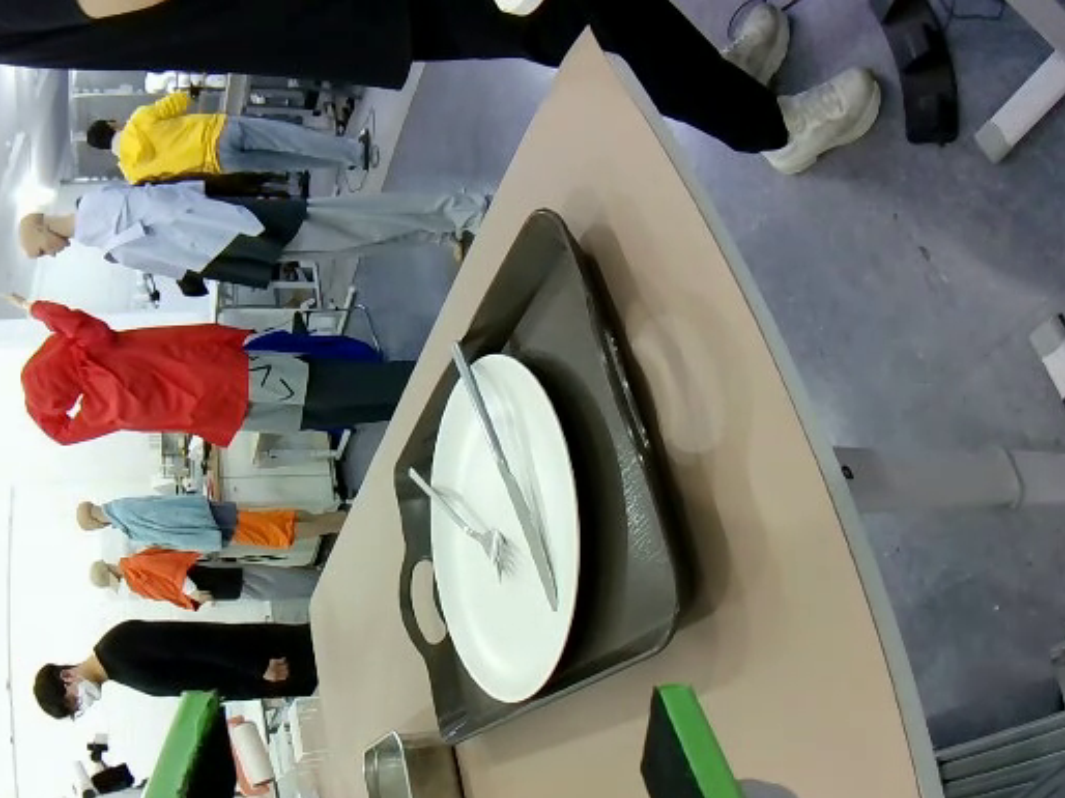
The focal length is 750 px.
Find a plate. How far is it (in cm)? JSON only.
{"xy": [508, 635], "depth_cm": 56.0}
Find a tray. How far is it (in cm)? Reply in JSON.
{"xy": [545, 309], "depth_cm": 50.4}
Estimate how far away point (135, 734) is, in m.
4.04
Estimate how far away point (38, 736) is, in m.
3.73
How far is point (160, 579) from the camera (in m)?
4.27
